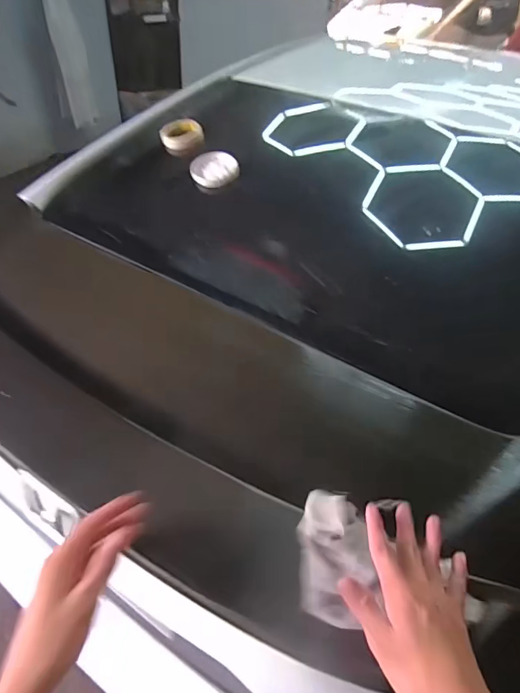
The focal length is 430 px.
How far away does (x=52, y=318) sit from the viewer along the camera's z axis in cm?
84.0

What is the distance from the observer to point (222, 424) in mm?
761

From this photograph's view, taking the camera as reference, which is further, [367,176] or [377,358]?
[367,176]

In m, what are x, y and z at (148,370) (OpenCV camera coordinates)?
(-0.183, 0.039, 0.709)

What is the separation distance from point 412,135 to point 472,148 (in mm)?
326

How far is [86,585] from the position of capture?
0.352 metres

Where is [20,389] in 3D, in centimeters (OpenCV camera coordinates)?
(-32.1, 5.8, 58.0)

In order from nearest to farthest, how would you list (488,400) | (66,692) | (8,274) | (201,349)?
(488,400), (201,349), (8,274), (66,692)

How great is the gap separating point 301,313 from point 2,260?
60.2cm

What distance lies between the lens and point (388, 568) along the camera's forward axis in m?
0.397

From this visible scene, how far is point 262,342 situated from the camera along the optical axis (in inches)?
30.80

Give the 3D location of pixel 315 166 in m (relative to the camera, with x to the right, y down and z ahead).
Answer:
(0.263, -0.859, 2.059)

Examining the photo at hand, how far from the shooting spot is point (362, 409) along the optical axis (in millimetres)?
760

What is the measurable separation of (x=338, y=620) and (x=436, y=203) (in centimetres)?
183.6

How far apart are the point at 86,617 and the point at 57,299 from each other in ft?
2.181

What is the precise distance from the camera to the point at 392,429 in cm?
73.5

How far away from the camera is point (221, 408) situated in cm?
76.4

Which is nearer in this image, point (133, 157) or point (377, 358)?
point (377, 358)

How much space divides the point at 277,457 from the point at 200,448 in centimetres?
14.0

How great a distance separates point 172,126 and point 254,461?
2.663ft

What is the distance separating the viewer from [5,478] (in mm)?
915

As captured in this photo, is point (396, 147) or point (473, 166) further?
point (396, 147)

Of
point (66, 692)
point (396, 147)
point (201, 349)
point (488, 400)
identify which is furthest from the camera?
point (396, 147)
